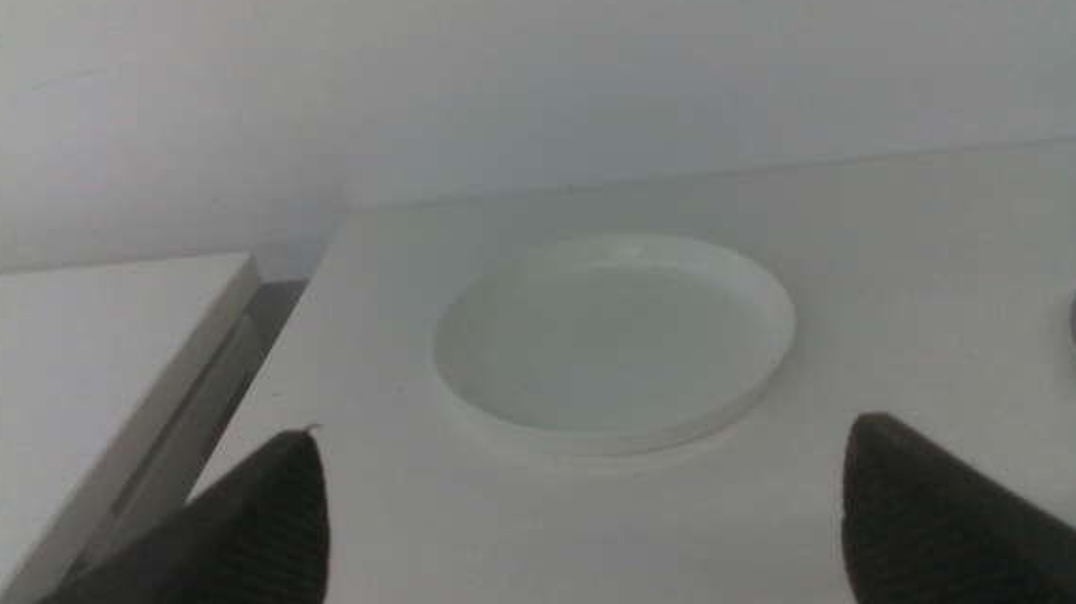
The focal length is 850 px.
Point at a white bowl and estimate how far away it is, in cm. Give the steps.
Location: (614, 336)
Edges: (432, 344), (791, 344)
Size in the image = 791 − 432 = 359 px
Actual size ≈ 18.0 cm
Distance = focal length × actual size / size in the image = 850 × 18.0 / 359 = 42.6 cm
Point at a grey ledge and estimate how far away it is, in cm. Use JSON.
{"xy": [89, 361], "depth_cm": 50.1}
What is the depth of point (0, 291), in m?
0.597
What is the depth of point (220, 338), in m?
0.539
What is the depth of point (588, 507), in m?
0.349
